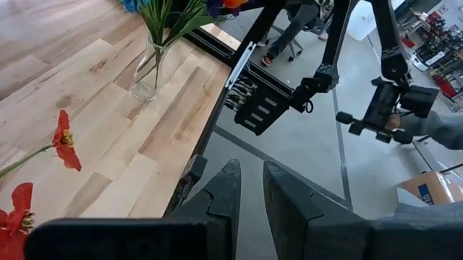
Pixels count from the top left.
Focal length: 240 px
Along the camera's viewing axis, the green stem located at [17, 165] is 13.2 inches out.
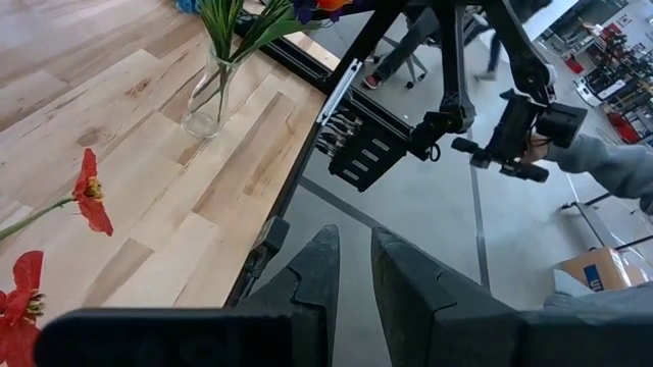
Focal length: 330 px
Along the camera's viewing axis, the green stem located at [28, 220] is 13.3 inches out.
